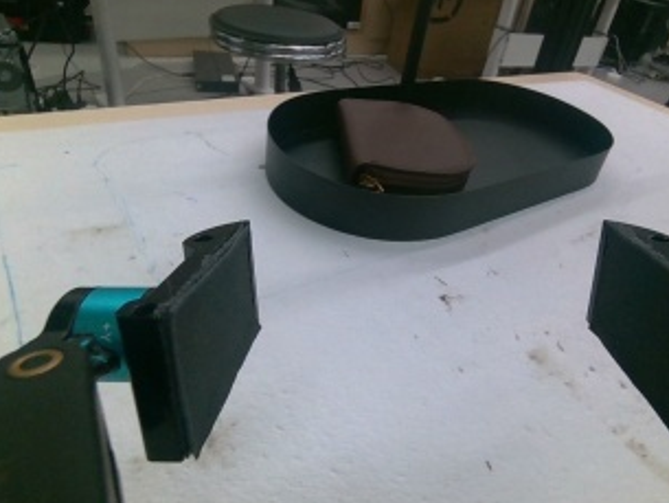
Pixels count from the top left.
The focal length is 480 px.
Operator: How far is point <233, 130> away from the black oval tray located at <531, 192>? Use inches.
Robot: It comes to 8.6in.
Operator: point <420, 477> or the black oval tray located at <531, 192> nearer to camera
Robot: Point <420, 477> is in front.
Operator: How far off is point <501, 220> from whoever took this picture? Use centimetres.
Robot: It's roughly 30.1cm from the lens.
